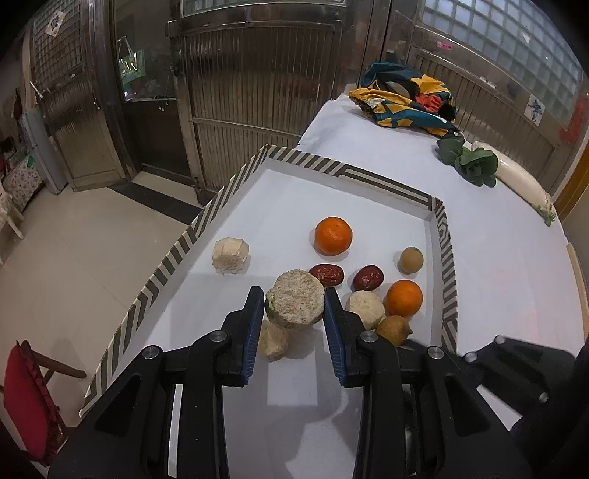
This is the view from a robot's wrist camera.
> Roughly how far is point (313, 172) from point (337, 111) in the actual scene in centimetres?
30.9 centimetres
> Give me the depth of the striped-rim white tray at (236, 184). (in centimetres)
22.1 centimetres
> Along the viewing direction, how far away is point (342, 232) in centimetres?
19.1 centimetres
> Which object, point (254, 409) or point (198, 69), has more distance to the camera?
Point (198, 69)
> In this photo, does point (129, 321) lie less than 5 centimetres from the point the shot was taken from? Answer yes or no.
No
